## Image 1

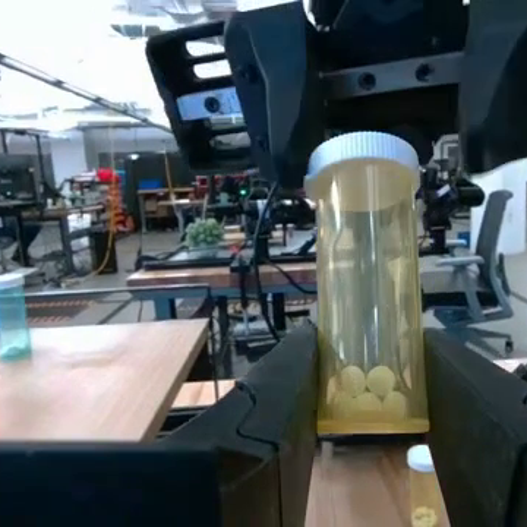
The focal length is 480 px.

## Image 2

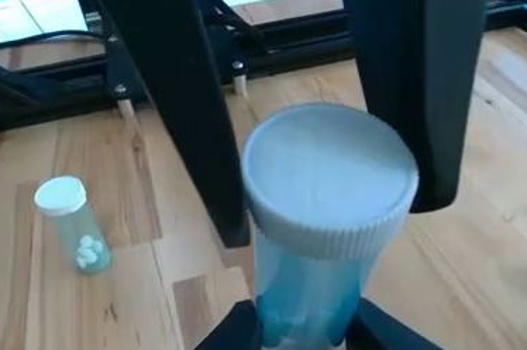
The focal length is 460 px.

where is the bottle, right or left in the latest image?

Left

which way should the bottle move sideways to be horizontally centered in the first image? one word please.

Left

